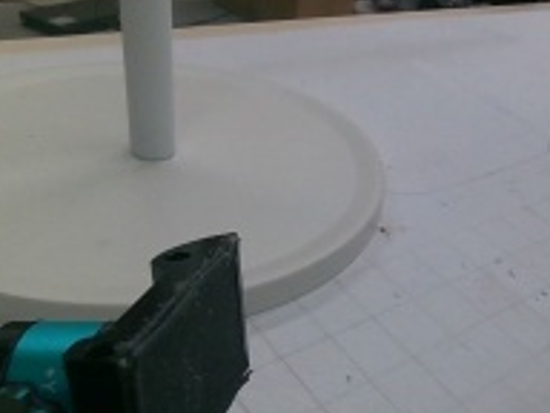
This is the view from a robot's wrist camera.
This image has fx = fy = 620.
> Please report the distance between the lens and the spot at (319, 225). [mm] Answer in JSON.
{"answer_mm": 260}
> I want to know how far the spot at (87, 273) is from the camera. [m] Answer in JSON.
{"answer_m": 0.230}
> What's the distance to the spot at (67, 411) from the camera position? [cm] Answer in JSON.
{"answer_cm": 7.9}
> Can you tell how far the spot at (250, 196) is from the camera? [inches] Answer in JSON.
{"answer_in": 10.9}
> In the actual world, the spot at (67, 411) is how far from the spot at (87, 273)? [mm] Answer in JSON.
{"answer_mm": 156}
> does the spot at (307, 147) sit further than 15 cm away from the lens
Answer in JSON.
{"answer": true}
